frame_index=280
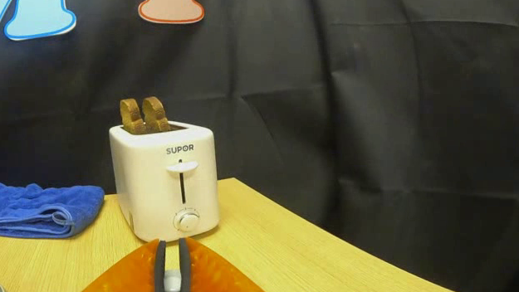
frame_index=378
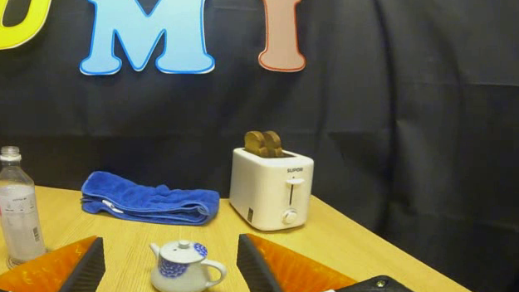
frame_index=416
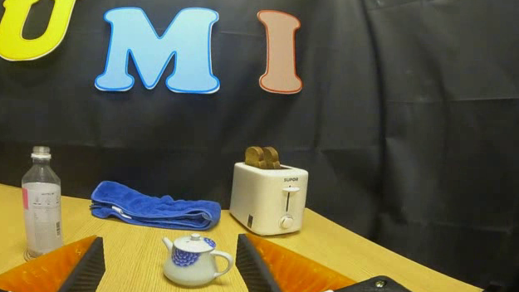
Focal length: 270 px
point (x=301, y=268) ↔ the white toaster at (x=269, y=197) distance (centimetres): 44
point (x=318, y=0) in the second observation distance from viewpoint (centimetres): 76
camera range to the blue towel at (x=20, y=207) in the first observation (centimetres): 30
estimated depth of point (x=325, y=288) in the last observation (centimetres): 10
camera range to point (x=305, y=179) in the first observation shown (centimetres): 63
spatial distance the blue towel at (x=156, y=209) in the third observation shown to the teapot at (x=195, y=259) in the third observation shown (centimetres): 32
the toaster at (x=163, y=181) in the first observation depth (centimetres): 30
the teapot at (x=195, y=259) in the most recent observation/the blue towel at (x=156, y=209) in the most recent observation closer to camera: teapot
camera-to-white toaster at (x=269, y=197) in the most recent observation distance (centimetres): 56
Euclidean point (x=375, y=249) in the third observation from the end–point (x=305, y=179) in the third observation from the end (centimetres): 26
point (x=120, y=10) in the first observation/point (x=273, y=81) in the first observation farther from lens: point (x=273, y=81) in the first observation
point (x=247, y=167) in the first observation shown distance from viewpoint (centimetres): 65
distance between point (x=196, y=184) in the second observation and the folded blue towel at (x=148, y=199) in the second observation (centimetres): 16
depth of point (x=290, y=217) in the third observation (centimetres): 57
